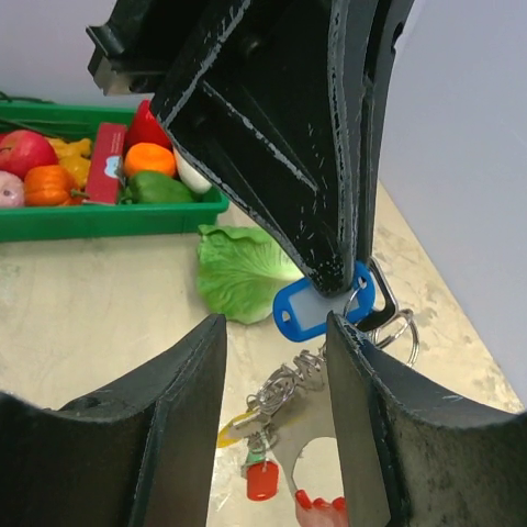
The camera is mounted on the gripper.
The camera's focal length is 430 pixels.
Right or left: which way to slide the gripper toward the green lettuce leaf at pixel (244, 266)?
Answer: Easy: left.
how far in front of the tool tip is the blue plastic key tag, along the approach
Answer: Approximately 10 millimeters.
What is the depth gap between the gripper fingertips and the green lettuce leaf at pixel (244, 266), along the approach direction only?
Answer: 257 millimeters in the pointing direction.
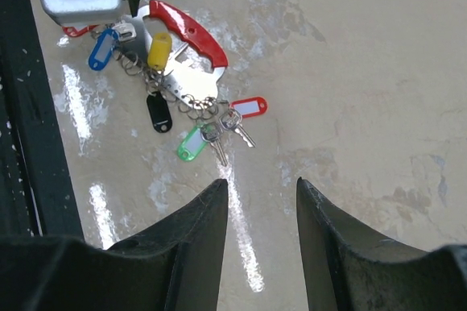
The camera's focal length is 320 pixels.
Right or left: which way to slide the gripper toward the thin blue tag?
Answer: Easy: left.
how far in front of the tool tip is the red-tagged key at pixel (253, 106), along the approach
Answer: Approximately 204 millimeters.
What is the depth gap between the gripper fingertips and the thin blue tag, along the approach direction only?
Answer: 225 millimeters in the pointing direction.
